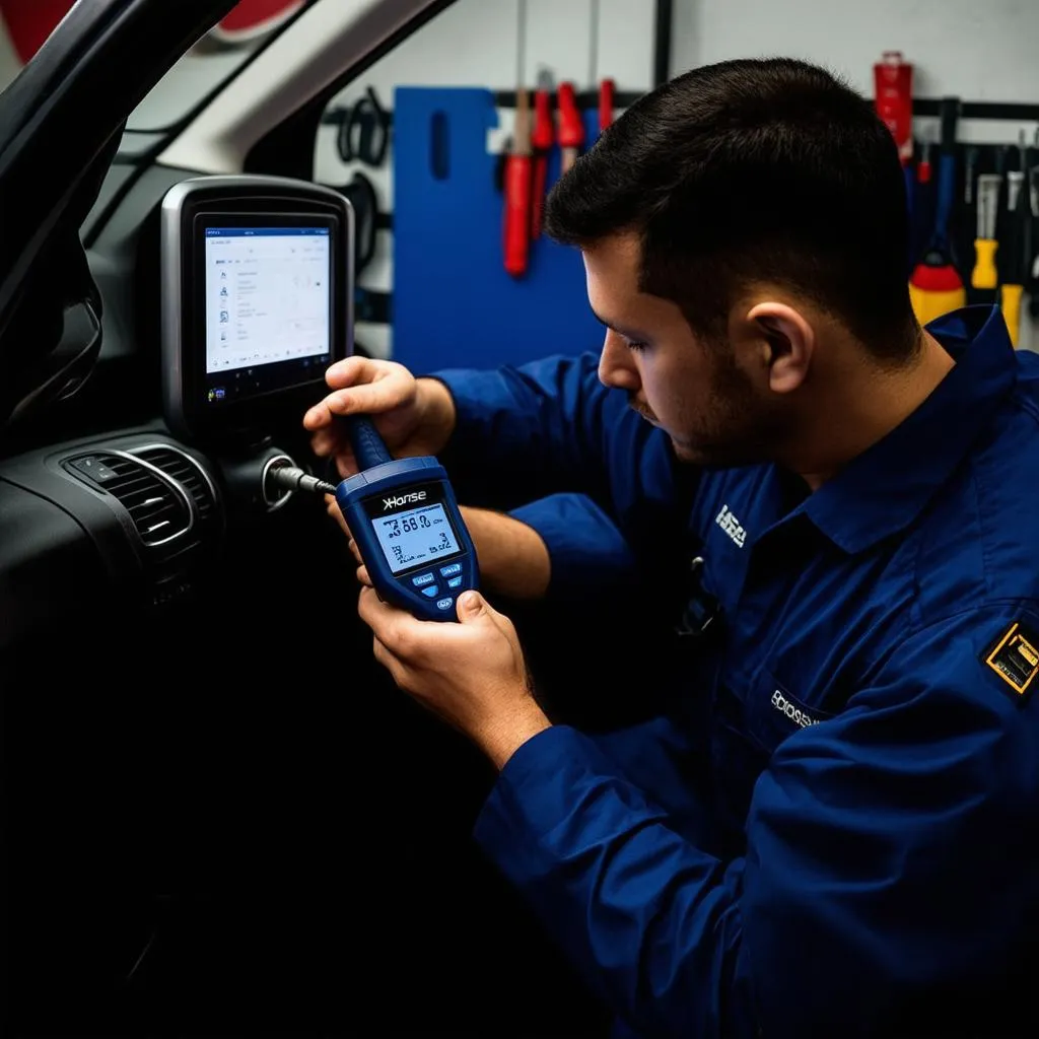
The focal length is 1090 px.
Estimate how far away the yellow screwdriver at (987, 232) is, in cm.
213.5
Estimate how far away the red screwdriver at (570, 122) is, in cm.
229.3
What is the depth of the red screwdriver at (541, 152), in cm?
235.5
